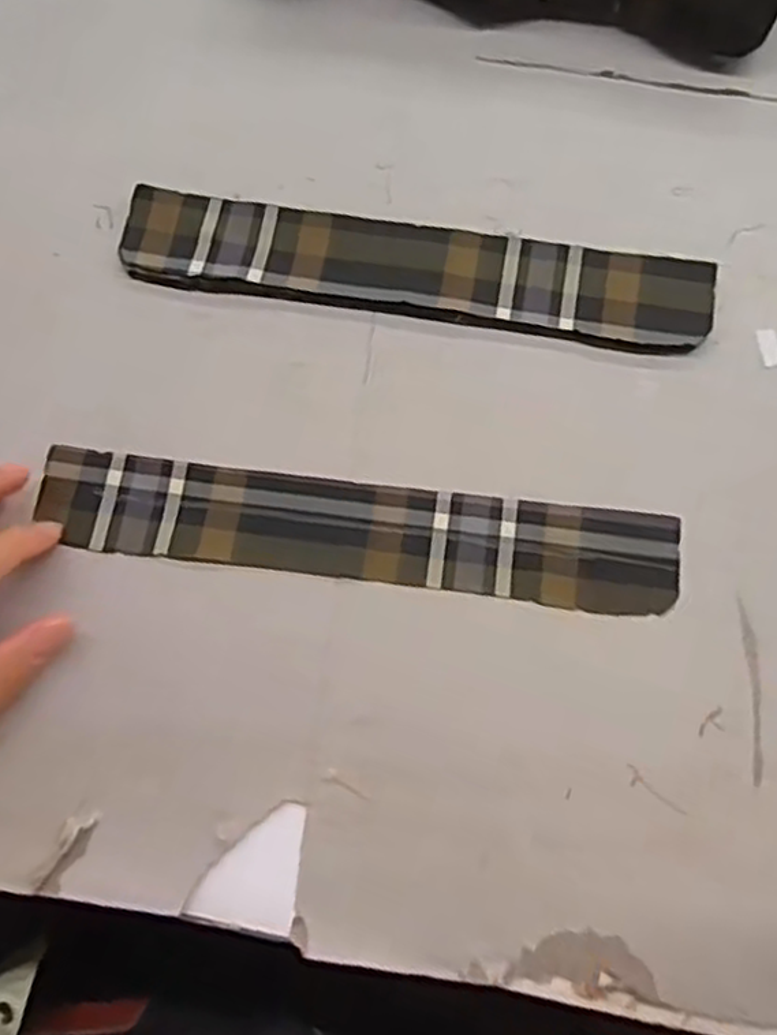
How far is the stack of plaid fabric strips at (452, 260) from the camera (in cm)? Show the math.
Edge pixels: (122, 233), (715, 313)
Physical size ≈ 26.5 cm
Size in pixels = √((715 − 122)² + (313 − 233)²) = 598 px
Focal length ≈ 890 px
Distance from the camera = focal length × physical size / size in pixels = 890 × 26.5 / 598 = 39.4 cm
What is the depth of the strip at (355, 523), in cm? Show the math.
Edge pixels: (34, 497), (679, 568)
Physical size ≈ 26.6 cm
Size in pixels = √((679 − 34)² + (568 − 497)²) = 649 px
Distance from the camera = focal length × physical size / size in pixels = 890 × 26.6 / 649 = 36.5 cm
